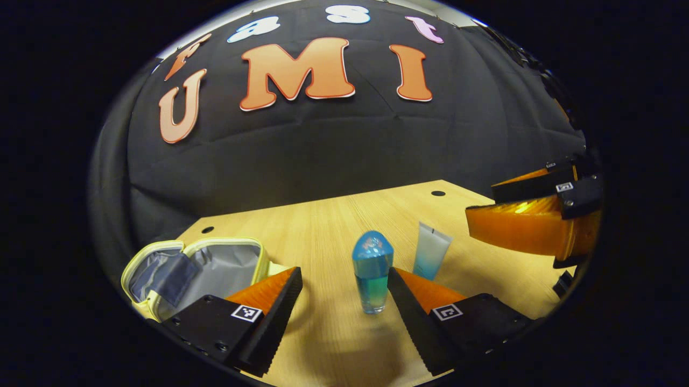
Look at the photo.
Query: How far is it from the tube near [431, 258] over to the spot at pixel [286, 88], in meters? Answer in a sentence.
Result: As the crow flies, the tube near [431, 258] to the spot at pixel [286, 88] is 0.607 meters.
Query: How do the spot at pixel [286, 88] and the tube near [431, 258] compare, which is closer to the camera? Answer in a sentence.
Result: Comparing how far the spot at pixel [286, 88] and the tube near [431, 258] are from the camera, the nearer is the tube near [431, 258].
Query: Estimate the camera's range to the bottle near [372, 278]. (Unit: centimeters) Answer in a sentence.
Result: The distance from the camera to the bottle near [372, 278] is 13.9 centimeters.
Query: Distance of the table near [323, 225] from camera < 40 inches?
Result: yes
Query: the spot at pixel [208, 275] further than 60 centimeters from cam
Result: no
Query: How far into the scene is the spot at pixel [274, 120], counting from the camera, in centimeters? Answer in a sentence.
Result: From the lens, the spot at pixel [274, 120] is about 47.9 centimeters away.
